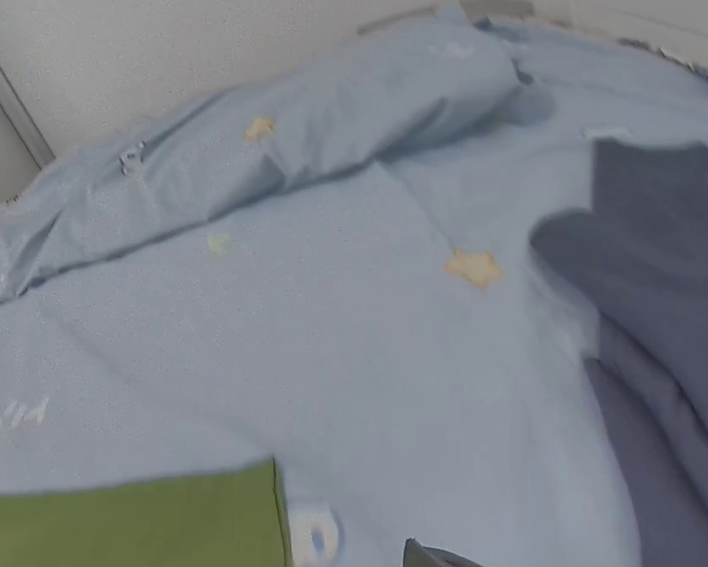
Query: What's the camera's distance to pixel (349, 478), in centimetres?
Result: The camera is 18.4cm from pixel (349, 478).
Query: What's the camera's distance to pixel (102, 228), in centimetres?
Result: The camera is 42.7cm from pixel (102, 228).
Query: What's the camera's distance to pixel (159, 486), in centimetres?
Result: The camera is 18.6cm from pixel (159, 486).
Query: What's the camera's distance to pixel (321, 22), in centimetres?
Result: The camera is 123.8cm from pixel (321, 22).
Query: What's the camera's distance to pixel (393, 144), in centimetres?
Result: The camera is 43.2cm from pixel (393, 144).
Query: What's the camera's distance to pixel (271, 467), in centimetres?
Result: The camera is 19.0cm from pixel (271, 467).
